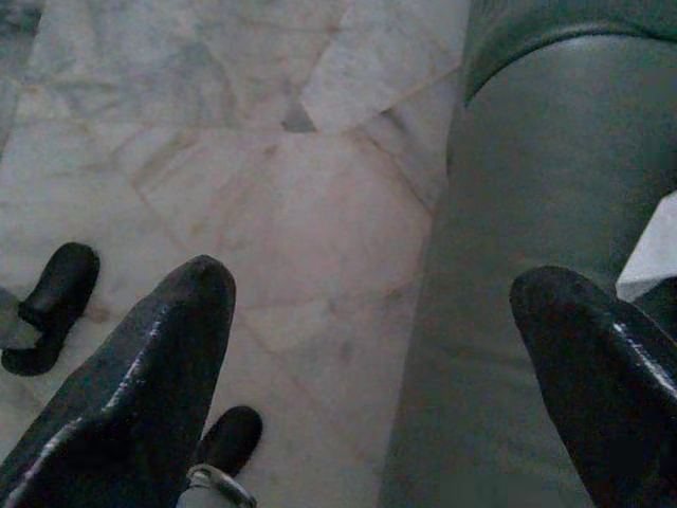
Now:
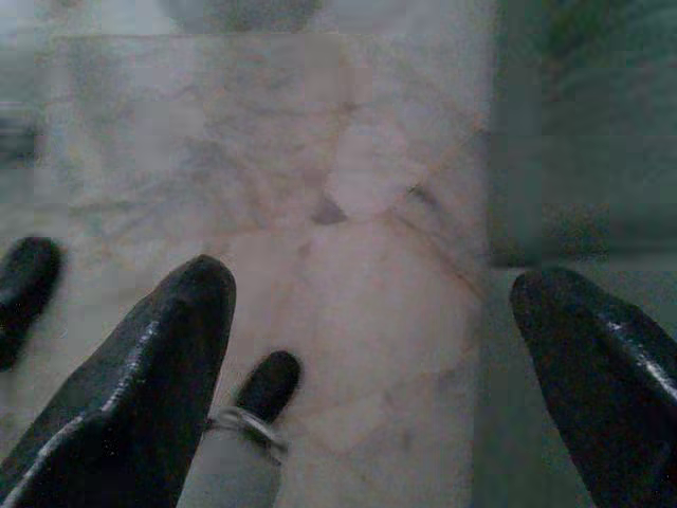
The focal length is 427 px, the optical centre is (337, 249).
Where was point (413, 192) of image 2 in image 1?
[383, 114]
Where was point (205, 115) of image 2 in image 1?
[195, 18]
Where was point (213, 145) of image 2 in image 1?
[198, 45]
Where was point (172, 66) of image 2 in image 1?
out of view
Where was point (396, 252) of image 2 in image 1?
[359, 168]
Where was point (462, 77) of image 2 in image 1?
[448, 18]
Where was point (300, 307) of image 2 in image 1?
[258, 205]
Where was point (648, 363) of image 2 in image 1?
on the gripper
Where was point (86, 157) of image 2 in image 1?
[79, 39]
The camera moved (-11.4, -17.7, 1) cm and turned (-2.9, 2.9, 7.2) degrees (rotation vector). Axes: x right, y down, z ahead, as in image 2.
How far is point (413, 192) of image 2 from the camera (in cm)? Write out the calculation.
In image 1: (383, 114)
Lens distortion: small
With the camera's turn undone = (383, 114) rotated by (2.9, -2.9, -7.2) degrees = (343, 87)
Disparity in y = 87 - 192 = -105 px
Pixels from centre = 87 - 249 = -162 px
Depth = (focal length · move down - pixels from centre · move ahead) / disparity = (427 · (-17.7) - (-162) · 1) / (-105) = (-7557.9 - (-162)) / (-105) = -7395.9 / (-105) = 70.4 cm
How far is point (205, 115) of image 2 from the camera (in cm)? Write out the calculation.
In image 1: (195, 18)
Lens distortion: small
With the camera's turn undone = (195, 18) rotated by (2.9, -2.9, -7.2) degrees = (135, 6)
Disparity in y = 6 - 115 = -109 px
Pixels from centre = 6 - 249 = -243 px
Depth = (focal length · move down - pixels from centre · move ahead) / disparity = (427 · (-17.7) - (-243) · 1) / (-109) = (-7557.9 - (-243)) / (-109) = -7314.9 / (-109) = 67.1 cm
